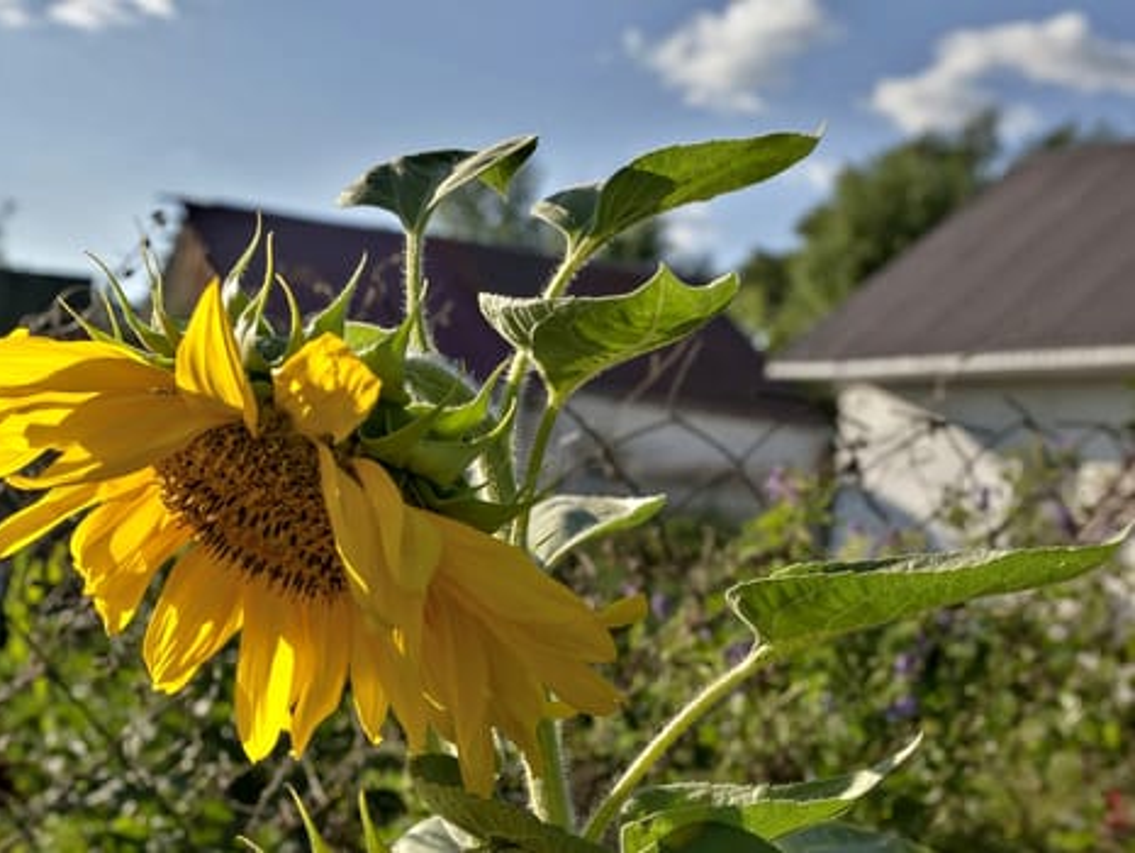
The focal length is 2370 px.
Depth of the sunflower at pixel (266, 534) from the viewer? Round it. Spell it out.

eighty-four centimetres

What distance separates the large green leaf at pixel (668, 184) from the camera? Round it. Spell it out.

eighty-six centimetres

